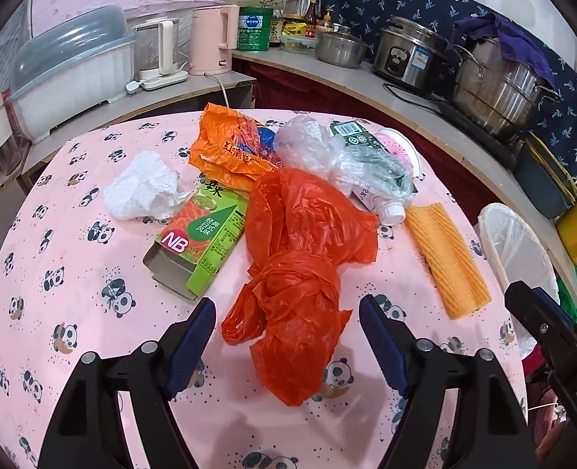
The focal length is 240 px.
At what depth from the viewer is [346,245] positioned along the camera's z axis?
153 mm

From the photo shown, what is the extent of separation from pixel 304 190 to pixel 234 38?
65.8 centimetres

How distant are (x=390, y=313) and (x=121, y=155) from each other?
377 millimetres

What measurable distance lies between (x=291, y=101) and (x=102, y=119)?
539 mm

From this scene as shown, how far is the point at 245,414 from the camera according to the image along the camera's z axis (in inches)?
4.53

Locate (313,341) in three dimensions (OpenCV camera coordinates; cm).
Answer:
(1.2, 5.3, 10.7)

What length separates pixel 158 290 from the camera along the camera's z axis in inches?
6.22

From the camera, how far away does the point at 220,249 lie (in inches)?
6.93

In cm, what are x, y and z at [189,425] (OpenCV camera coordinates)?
(-6.3, 12.2, 10.3)

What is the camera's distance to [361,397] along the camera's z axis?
13.0cm

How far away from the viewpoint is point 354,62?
0.621 meters

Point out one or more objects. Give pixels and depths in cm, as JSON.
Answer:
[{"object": "green carton", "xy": [205, 232], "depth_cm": 17.5}, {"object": "knotted red plastic bag", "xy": [297, 270], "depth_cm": 13.4}]

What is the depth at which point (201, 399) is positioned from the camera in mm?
116

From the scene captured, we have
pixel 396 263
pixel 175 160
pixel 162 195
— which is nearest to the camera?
pixel 162 195

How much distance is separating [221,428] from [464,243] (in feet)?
0.919

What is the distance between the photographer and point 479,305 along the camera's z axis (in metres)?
0.167

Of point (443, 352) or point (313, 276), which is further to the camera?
point (313, 276)

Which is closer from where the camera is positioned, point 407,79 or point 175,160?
point 175,160
